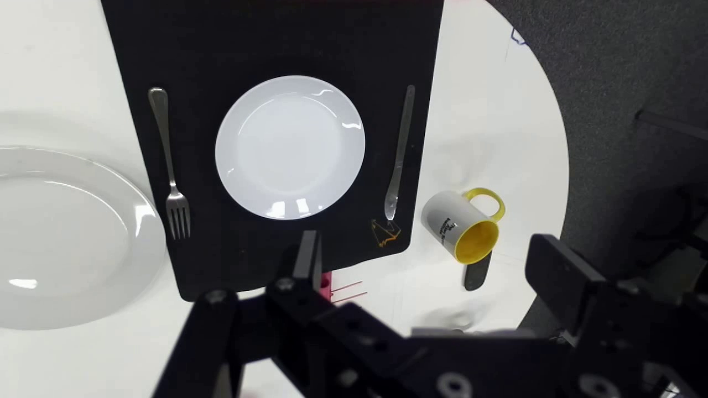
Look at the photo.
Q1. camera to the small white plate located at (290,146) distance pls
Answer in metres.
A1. Around 0.480 m.

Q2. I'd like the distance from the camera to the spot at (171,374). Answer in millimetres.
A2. I'd say 80 mm.

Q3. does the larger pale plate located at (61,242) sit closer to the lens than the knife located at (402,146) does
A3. yes

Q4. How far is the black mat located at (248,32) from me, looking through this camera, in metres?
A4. About 0.404 m from the camera.

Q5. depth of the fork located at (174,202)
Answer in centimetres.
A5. It's 46.1 cm away.

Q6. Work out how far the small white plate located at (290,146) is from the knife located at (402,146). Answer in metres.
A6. It's about 0.168 m.

